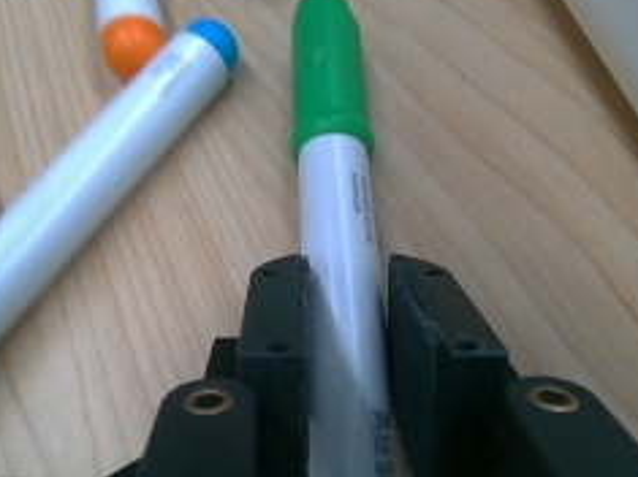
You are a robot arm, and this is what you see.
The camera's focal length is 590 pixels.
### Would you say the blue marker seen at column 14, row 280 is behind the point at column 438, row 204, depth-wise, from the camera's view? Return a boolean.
false

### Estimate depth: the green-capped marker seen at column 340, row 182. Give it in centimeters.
approx. 10.0 cm

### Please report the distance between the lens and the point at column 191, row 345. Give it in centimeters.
approx. 11.2 cm

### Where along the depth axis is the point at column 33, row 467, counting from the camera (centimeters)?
approx. 9.9 cm

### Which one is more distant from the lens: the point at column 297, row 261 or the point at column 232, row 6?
the point at column 232, row 6

